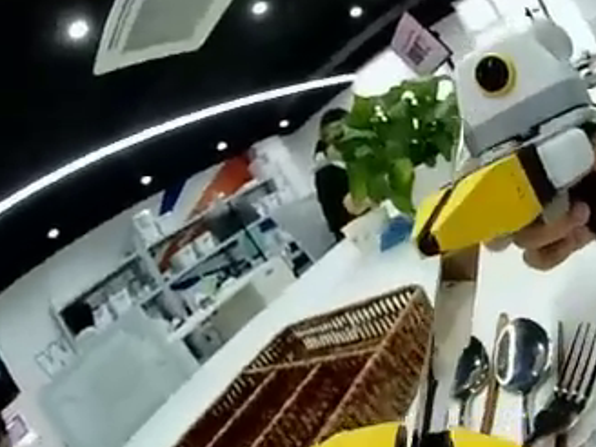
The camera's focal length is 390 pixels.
The spot at pixel (587, 357) and the spot at pixel (502, 395): which of them is farther from the lens? Tell me briefly.
The spot at pixel (502, 395), by depth.
Check: the spot at pixel (546, 62) nearer than 35 centimeters to camera? True or false?
true
Give me the depth of the spot at pixel (546, 177). Tell me briefly.
13.1 centimeters.
farther from camera: the spot at pixel (249, 417) or the spot at pixel (467, 79)? Answer in a sentence.
The more distant is the spot at pixel (249, 417).
Tell me if the spot at pixel (576, 155) is nearer to the camera than 20 centimeters. True or false?
true
Judging from the image, how far is the spot at pixel (546, 177) from the spot at pixel (546, 62)? Tell me briefly.
About 8.7 centimeters.
